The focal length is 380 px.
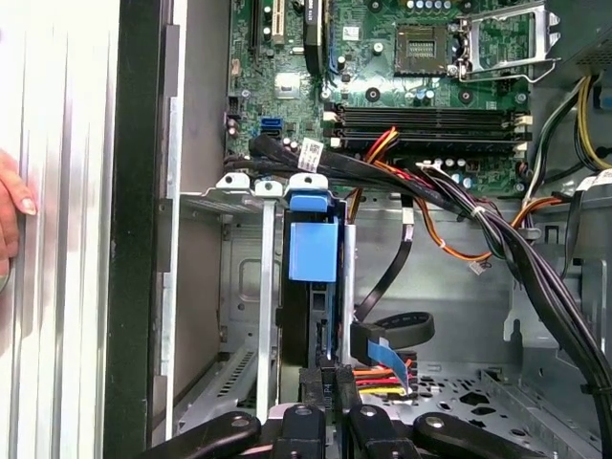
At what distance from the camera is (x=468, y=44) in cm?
30.0

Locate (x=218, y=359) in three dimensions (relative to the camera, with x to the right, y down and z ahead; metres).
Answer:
(-0.070, 0.104, 0.312)

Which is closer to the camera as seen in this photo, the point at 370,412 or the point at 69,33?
the point at 370,412

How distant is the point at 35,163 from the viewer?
13.55 inches

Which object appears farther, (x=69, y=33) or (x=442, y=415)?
(x=69, y=33)

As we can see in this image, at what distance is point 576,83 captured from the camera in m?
0.300

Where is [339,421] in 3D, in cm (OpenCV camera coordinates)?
(1.1, 5.9, 11.9)

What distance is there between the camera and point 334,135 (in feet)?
0.964

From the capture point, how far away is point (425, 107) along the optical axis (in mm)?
306

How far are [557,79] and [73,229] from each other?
1.406 feet

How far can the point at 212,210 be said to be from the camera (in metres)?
0.280

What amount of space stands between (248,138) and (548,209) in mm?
232

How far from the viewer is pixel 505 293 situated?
1.044 ft

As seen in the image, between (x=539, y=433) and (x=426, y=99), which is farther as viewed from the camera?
(x=426, y=99)

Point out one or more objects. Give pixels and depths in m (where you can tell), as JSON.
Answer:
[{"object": "flat blue cable", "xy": [384, 352]}, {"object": "motherboard", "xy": [421, 85], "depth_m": 0.308}]

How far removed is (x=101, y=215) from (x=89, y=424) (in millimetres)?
188

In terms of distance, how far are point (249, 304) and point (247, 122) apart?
0.153 metres

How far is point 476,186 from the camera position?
30.4 centimetres
